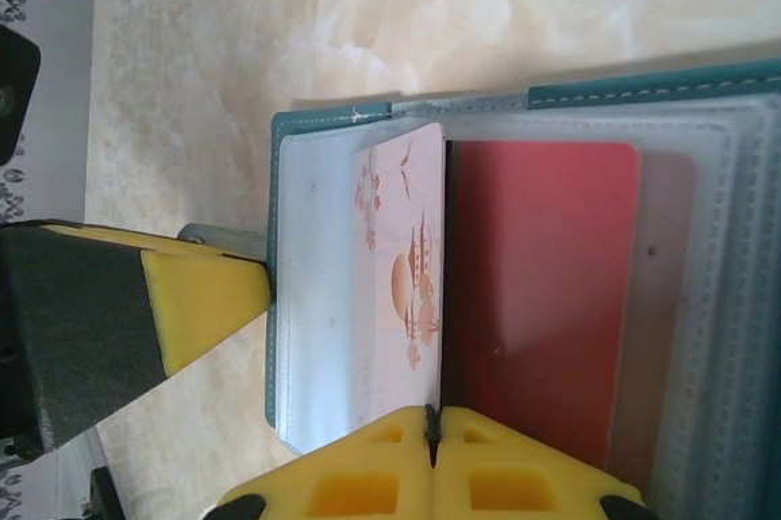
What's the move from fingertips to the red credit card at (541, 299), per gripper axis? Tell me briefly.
0.018 meters right, 0.022 meters up and 0.010 meters forward to reach the red credit card at (541, 299).

